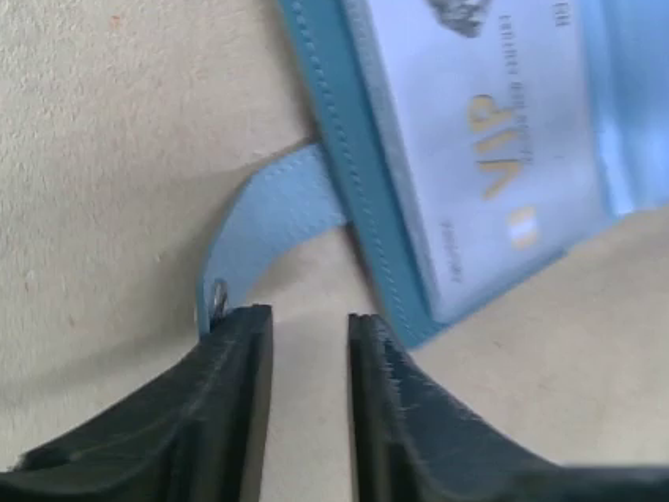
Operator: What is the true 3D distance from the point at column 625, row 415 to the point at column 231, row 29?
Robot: About 18.9cm
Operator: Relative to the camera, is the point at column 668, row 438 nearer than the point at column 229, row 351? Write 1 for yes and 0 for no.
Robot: 0
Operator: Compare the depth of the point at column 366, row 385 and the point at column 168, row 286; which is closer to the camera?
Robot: The point at column 366, row 385
